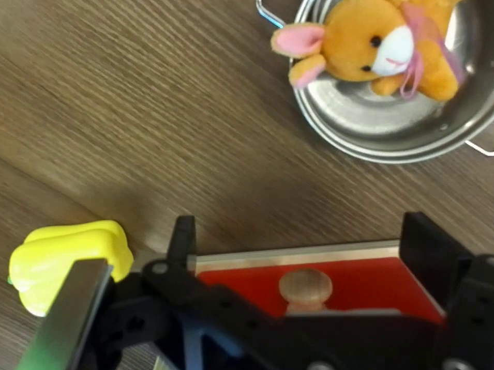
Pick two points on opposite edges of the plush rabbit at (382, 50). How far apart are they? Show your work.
True span ≈ 7.5 cm
Opposite edges: (273, 50), (448, 50)
Apparent span = 448 - 273 = 175 px
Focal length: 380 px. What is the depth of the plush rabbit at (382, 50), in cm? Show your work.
Depth = focal length · true span / apparent span = 380 · 7.5 / 175 = 16.3 cm
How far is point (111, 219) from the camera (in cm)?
23.9
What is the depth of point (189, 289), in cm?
9.9
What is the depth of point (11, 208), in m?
0.24
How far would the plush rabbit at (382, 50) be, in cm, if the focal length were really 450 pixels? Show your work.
Depth = focal length · true span / apparent span = 450 · 7.5 / 175 = 19.3 cm
